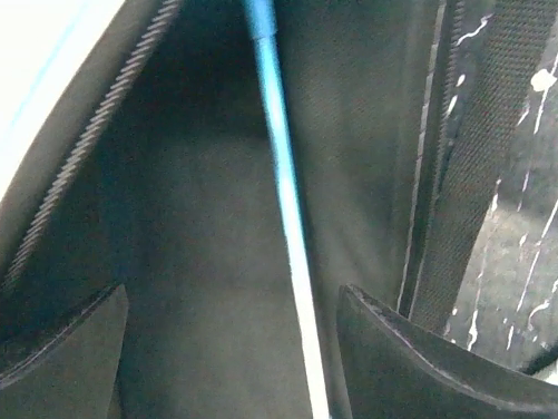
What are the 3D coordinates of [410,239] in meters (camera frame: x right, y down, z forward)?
(0.057, 0.013, 0.218)

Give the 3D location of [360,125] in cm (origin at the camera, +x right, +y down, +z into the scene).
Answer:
(3.4, -3.5, 20.9)

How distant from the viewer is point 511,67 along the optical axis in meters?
0.18

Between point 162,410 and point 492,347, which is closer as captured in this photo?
point 492,347

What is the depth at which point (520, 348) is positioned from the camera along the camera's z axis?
214 mm

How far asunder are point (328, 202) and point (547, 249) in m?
0.09

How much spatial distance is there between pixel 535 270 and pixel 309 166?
10.1 cm

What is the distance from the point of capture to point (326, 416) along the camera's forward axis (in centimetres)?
25.2

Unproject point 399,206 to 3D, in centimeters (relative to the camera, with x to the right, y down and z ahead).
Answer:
(5.2, -0.1, 21.6)

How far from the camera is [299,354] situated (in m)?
0.24

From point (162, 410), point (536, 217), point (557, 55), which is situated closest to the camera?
point (557, 55)

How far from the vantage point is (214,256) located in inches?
9.14

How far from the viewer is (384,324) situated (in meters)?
0.11

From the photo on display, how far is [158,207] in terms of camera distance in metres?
0.22

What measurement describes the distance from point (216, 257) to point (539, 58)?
152 mm

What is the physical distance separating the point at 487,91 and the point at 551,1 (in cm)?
3.3

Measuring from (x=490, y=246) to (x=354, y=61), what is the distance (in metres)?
0.09

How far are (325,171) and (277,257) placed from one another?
4.8 cm

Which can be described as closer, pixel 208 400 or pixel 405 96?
pixel 405 96

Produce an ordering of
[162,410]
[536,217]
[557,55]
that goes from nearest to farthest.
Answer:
[557,55]
[536,217]
[162,410]

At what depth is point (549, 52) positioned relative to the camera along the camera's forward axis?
174 mm

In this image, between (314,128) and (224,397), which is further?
(224,397)

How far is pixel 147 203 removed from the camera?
0.21m
